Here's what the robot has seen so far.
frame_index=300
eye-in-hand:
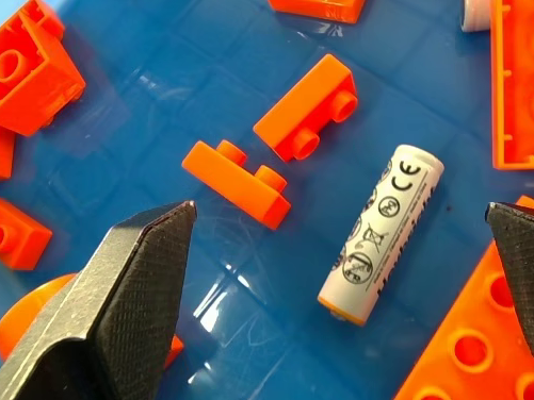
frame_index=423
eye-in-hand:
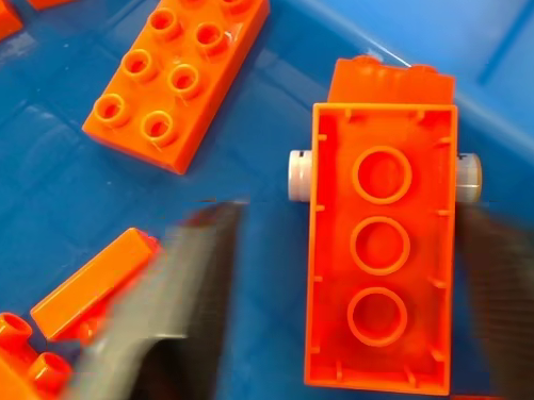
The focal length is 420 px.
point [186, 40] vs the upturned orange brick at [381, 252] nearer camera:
the upturned orange brick at [381, 252]
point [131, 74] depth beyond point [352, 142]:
27 millimeters
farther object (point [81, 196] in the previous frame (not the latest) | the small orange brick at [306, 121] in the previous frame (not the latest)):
point [81, 196] in the previous frame (not the latest)
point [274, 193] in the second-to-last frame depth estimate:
122 millimeters
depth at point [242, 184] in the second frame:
126 millimeters
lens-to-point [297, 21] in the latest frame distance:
138 millimeters
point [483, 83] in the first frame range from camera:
123 millimeters
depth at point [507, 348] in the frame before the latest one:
96 millimeters
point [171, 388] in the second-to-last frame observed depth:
129 millimeters
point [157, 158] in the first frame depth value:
151 millimeters
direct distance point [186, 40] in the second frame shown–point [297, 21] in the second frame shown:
38 millimeters
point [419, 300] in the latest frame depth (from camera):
92 millimeters
